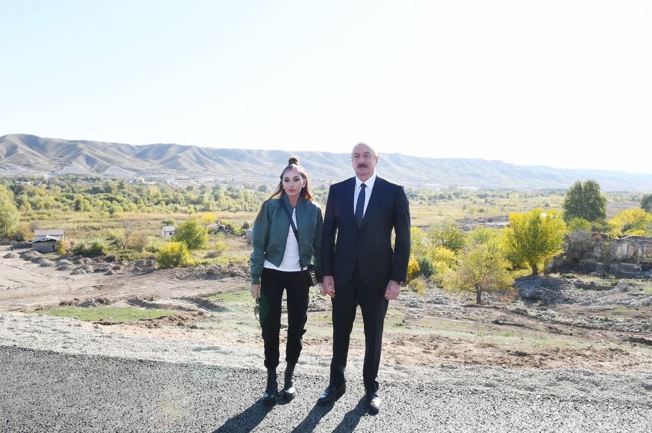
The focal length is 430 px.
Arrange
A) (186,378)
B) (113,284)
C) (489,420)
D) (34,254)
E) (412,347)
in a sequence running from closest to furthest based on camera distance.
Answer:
(489,420) → (186,378) → (412,347) → (113,284) → (34,254)

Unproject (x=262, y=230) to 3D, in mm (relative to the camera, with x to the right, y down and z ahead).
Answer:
(-751, 165, 5125)

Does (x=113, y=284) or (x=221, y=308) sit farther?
(x=113, y=284)

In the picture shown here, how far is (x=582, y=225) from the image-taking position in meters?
53.8

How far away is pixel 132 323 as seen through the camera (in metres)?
13.8

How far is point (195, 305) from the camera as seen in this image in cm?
2392

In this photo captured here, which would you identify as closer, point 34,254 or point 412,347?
point 412,347

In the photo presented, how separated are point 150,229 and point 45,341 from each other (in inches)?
2720

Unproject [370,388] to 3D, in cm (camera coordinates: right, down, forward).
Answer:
(51, 198, 501)

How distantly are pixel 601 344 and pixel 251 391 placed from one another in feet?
49.9

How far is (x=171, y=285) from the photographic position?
34.3 metres

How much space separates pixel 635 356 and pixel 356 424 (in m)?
9.98

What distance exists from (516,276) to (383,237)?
38069mm

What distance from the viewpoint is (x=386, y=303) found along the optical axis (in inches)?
200

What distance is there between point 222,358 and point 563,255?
44794 millimetres

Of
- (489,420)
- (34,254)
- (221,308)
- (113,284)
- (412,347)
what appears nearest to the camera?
(489,420)

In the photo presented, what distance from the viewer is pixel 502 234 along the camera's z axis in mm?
45562

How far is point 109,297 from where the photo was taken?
27.6 meters

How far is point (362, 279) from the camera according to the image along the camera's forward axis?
16.0 ft

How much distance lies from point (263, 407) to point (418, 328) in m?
13.2

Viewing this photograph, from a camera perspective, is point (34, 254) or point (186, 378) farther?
point (34, 254)

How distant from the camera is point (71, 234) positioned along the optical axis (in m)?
64.1

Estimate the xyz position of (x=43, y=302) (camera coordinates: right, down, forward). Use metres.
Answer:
(-17.07, 5.22, 26.22)
